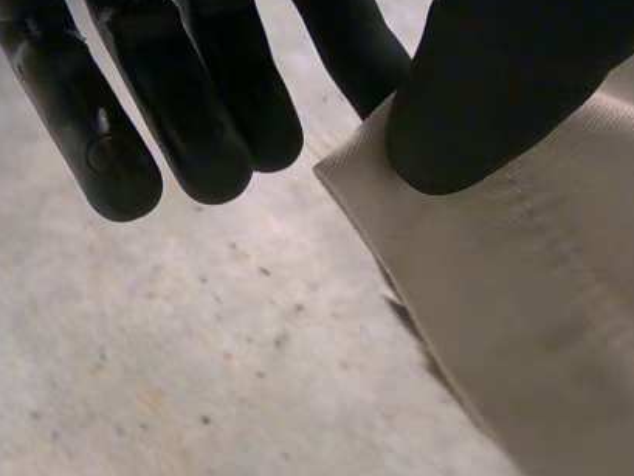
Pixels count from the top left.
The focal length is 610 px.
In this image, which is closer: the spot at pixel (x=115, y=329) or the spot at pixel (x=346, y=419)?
The spot at pixel (x=346, y=419)
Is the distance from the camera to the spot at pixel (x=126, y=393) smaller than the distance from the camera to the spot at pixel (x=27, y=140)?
Yes
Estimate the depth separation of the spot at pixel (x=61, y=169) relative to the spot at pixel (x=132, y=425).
Approx. 9.5 inches
